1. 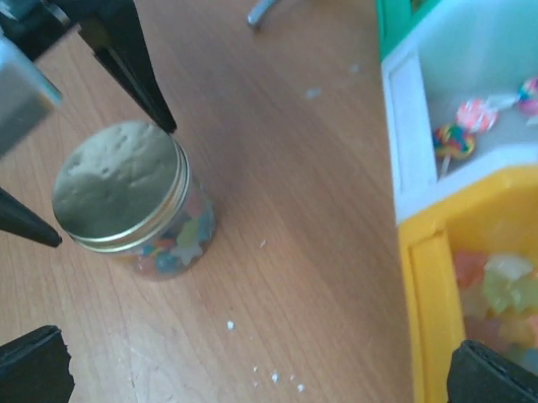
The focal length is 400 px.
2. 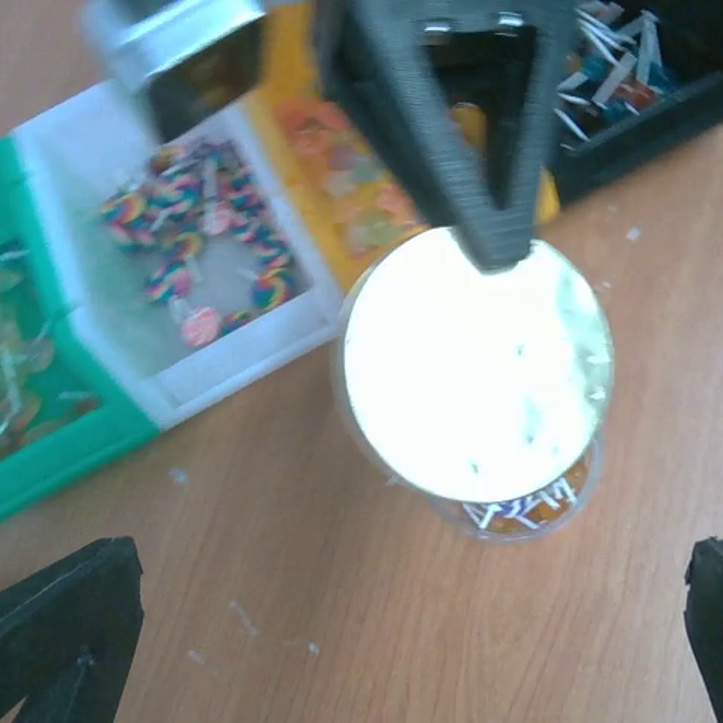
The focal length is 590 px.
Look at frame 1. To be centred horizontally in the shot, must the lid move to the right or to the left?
right
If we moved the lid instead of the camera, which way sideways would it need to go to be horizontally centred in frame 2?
left
